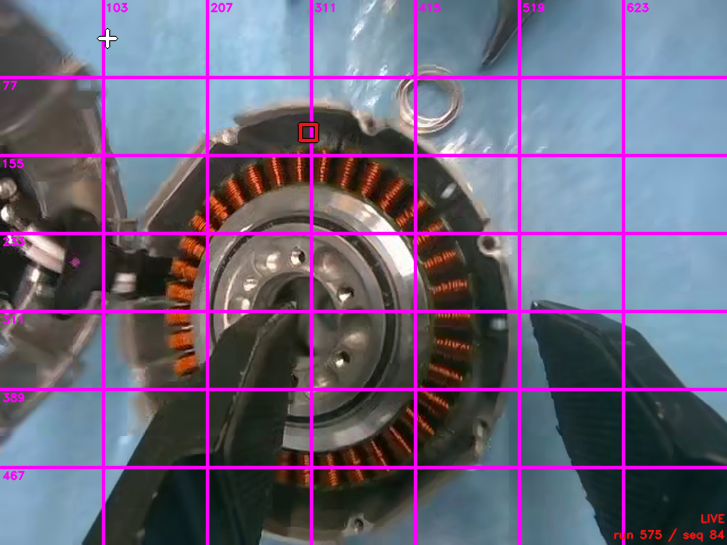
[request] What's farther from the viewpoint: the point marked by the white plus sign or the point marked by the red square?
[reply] The point marked by the white plus sign.
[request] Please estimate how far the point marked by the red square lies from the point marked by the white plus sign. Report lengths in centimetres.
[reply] 12.9 cm.
